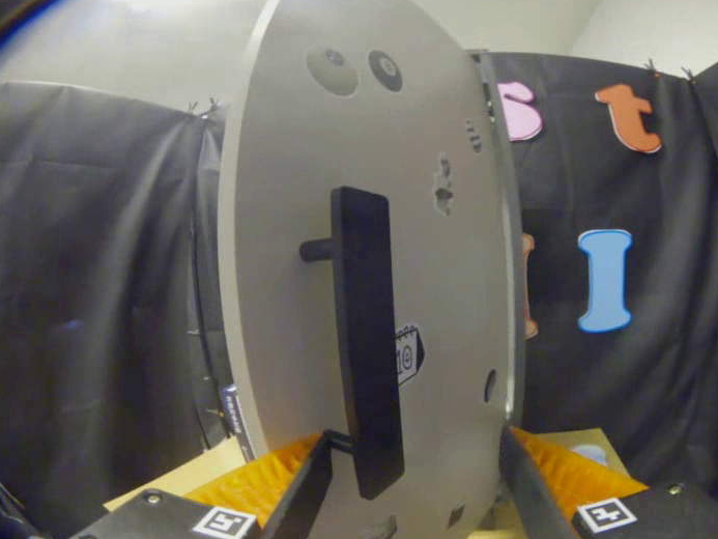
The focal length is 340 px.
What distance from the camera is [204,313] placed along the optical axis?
3.200 feet

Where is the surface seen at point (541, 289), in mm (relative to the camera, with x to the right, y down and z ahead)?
(432, 48, 726)

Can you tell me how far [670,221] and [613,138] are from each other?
286 millimetres

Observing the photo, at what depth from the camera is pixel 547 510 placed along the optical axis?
65 millimetres

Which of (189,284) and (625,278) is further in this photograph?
(189,284)

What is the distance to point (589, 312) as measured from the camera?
0.681m

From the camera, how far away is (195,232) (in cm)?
99.5

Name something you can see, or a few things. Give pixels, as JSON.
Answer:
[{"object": "pale grey cabinet door", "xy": [293, 262]}, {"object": "black bar handle", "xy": [365, 334]}]

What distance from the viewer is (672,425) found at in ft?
1.865

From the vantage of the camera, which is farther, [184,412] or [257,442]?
[184,412]

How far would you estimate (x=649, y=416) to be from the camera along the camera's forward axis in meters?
0.607

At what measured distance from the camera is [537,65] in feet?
2.242

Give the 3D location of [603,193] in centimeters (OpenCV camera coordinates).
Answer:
(57.5, -23.5, 65.0)

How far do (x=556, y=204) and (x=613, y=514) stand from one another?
80.9 cm

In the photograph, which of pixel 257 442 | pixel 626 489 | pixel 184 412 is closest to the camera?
pixel 626 489

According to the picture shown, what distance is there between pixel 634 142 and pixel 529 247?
0.458 metres

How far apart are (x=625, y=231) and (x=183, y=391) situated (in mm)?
1386

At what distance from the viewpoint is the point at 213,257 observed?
0.967 meters
